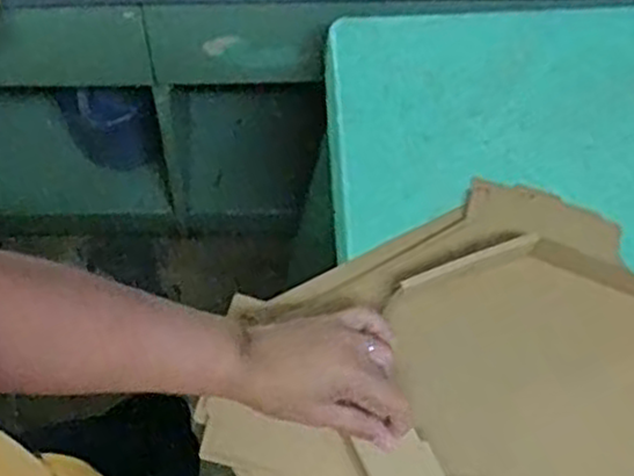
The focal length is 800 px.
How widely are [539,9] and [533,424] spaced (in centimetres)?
35.2

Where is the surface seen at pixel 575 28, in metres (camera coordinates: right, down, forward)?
(0.213, -0.174, 0.736)

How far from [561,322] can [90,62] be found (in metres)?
0.517

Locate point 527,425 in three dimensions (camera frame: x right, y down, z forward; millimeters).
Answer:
(154, 141, 620)

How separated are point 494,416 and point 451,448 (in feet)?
0.135

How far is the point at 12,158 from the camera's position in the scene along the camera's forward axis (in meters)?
1.302

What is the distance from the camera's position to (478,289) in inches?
25.13

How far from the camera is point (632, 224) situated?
2.286 ft

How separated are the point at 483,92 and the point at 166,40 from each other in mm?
304

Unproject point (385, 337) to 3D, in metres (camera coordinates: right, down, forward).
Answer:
(0.045, 0.069, 0.565)

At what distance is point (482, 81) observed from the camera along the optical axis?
0.713 meters

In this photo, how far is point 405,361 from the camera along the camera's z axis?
2.078 ft

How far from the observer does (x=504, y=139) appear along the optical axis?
70.2 centimetres

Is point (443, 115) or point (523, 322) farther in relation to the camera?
point (443, 115)

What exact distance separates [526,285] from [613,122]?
17.5 cm

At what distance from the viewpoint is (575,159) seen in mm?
706

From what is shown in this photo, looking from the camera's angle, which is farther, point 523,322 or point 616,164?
point 616,164

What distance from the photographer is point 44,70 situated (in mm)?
828

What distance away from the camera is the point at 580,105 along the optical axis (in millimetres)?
718

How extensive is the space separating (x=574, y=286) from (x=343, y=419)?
0.219 metres
